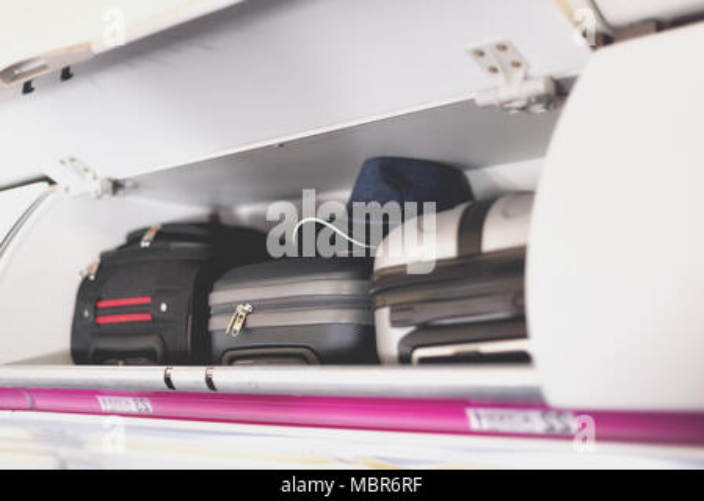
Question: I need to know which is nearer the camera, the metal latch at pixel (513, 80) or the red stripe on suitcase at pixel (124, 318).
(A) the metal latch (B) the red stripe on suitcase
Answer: (A) the metal latch

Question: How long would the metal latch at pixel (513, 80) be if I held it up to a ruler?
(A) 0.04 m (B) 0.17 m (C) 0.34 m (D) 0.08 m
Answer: (B) 0.17 m

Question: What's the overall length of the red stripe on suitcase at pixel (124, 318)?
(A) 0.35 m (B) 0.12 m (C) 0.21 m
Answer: (B) 0.12 m

